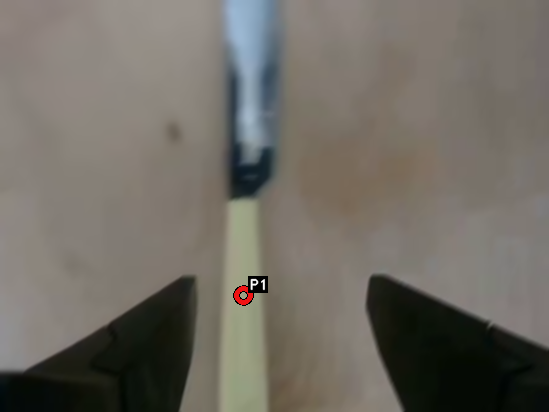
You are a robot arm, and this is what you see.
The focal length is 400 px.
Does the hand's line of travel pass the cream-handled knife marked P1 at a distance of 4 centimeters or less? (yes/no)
yes
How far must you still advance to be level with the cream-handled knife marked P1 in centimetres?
3.7 centimeters
